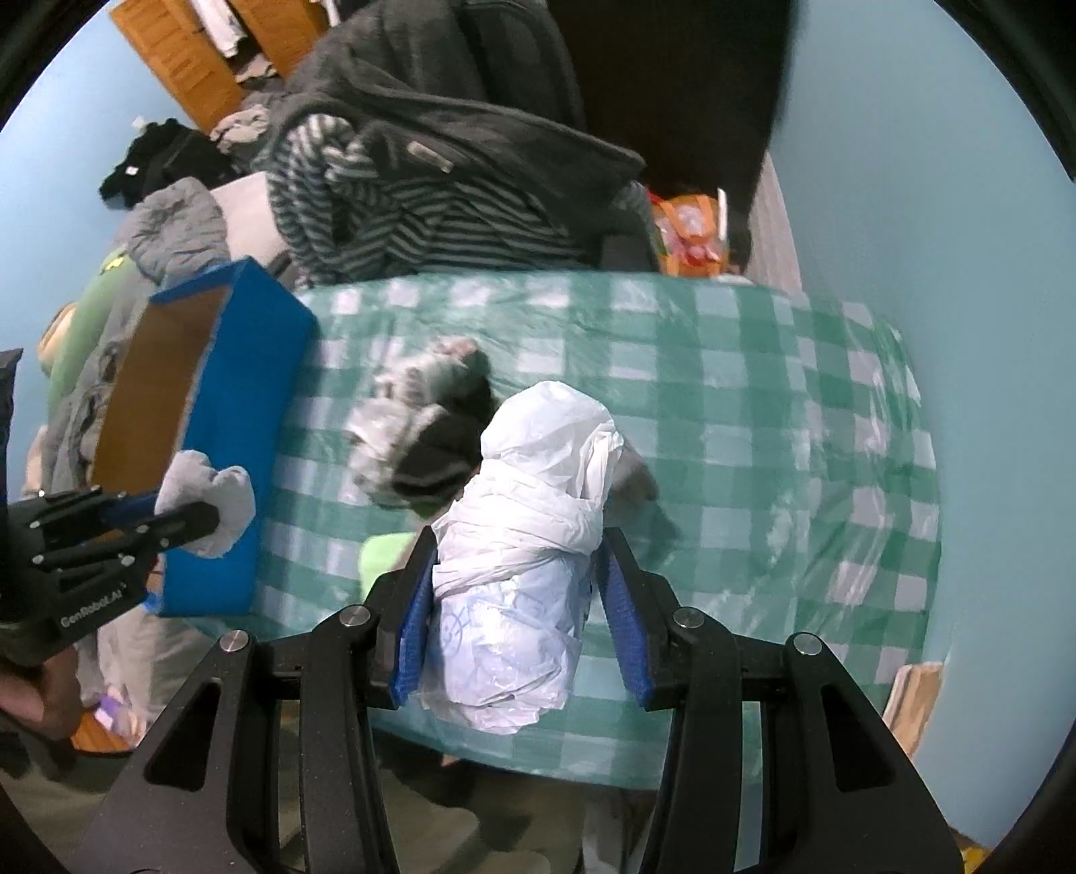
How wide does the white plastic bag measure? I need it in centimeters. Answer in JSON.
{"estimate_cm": 4.0}
